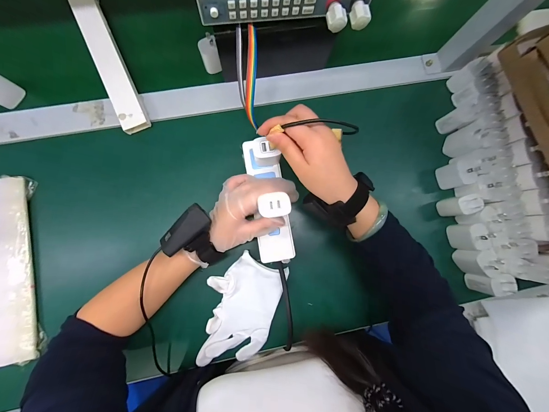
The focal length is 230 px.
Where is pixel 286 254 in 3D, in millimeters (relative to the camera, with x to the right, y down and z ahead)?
(19, 75, 354)

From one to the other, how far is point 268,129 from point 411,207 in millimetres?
321

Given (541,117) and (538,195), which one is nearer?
(541,117)

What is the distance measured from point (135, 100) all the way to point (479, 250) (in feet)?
1.932

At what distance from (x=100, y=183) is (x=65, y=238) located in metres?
0.103

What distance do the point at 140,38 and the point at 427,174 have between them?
599mm

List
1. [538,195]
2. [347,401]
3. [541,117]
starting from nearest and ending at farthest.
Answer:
[347,401], [541,117], [538,195]

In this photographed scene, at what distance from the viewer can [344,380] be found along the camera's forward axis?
0.823 ft

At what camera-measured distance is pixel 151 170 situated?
16.47 inches

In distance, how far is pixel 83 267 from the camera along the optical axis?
391 millimetres

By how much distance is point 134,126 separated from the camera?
14.72 inches

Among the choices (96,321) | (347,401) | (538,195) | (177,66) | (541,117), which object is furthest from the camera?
(177,66)

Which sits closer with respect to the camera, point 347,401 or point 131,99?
point 347,401

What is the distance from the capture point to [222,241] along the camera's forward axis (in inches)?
12.57

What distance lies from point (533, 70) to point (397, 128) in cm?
19.4

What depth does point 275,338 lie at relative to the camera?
35.9 cm

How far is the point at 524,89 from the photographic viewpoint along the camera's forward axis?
0.324 metres

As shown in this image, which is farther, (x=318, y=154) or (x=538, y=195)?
(x=538, y=195)

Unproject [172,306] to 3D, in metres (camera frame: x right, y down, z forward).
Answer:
(-0.158, 0.156, 0.358)

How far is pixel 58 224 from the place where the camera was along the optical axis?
0.372m

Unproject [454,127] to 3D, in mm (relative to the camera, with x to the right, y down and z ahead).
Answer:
(307, -134, 393)

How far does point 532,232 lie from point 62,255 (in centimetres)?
74.3

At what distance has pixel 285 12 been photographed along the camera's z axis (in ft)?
0.941
